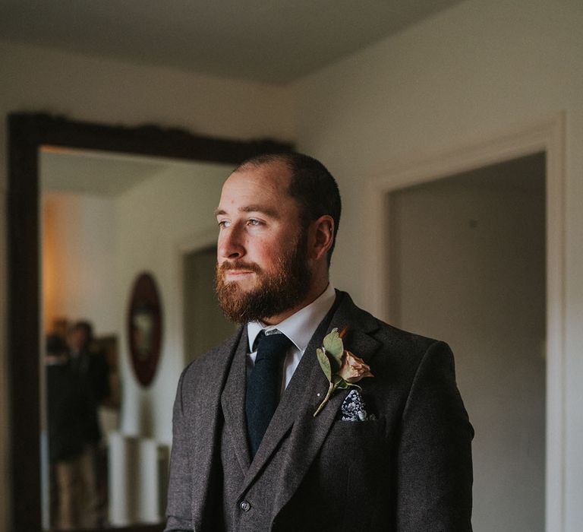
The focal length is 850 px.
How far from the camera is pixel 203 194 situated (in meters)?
4.18

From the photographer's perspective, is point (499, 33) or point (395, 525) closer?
point (395, 525)

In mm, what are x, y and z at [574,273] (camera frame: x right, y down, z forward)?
(969, 25, 2928)

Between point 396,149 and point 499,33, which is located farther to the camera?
point 396,149

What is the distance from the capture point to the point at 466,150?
3.40m

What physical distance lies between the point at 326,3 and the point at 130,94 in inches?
46.9

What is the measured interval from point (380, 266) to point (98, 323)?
4.67ft

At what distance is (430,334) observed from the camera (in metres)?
3.97

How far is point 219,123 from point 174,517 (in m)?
2.88

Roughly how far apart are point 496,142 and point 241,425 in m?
2.01

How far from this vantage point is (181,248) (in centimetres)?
420

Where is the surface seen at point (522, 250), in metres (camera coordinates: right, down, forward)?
(1.13, -0.08, 4.20)

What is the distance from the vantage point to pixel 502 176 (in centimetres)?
372

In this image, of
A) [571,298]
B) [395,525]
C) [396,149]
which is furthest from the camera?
[396,149]

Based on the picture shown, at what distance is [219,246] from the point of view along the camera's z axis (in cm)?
160

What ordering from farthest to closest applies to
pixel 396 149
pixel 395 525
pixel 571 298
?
pixel 396 149 > pixel 571 298 > pixel 395 525

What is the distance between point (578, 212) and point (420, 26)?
1.21 meters

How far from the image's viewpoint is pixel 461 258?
13.4 feet

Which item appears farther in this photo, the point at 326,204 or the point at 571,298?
the point at 571,298

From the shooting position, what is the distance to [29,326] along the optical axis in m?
3.74

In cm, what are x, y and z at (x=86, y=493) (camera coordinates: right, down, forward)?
(-94, 105, 393)

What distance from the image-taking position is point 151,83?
418 centimetres

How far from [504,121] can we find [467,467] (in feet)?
6.49
